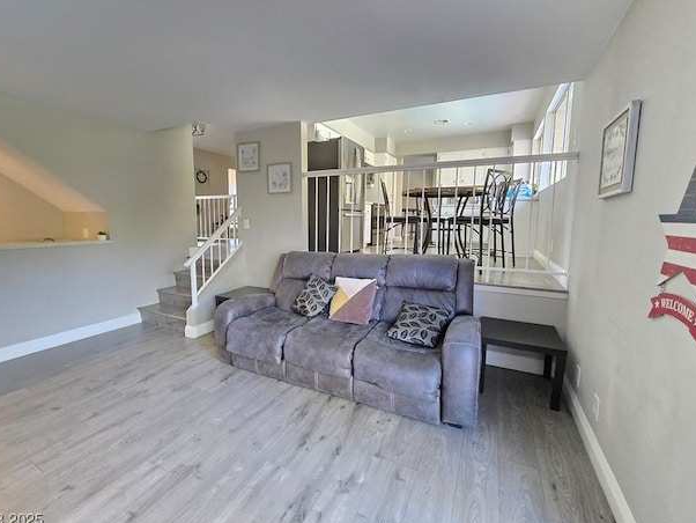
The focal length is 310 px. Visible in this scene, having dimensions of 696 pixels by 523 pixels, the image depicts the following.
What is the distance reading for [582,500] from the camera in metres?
1.52

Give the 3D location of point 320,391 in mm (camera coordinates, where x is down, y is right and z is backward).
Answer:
(1011, -218, -2436)

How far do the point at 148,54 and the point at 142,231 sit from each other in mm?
2563

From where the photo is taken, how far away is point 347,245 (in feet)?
16.2

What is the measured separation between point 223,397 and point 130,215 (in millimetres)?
2876

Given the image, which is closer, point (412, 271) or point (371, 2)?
point (371, 2)

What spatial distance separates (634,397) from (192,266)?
3.57m

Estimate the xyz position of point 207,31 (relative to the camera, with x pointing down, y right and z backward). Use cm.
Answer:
(-138, -85, -184)

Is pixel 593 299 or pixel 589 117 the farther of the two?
pixel 589 117

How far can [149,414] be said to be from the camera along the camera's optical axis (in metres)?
2.11

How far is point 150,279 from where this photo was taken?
163 inches

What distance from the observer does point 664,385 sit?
1.17 meters

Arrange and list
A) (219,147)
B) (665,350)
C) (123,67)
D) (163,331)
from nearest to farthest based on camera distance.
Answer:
(665,350) → (123,67) → (163,331) → (219,147)

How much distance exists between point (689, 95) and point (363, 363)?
2.00 metres

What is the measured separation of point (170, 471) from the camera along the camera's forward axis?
1.65 metres

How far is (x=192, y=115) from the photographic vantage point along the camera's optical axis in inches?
131

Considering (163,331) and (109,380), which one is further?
(163,331)

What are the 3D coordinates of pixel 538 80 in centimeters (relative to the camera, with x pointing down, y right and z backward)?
(-148, 155, -258)

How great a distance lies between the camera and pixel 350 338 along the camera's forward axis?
7.90 feet

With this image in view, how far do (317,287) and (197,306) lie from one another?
60.3 inches

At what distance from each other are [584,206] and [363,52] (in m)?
1.88

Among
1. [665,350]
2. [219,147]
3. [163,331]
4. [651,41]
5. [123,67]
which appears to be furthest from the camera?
[219,147]

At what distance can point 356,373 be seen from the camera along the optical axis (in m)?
2.23
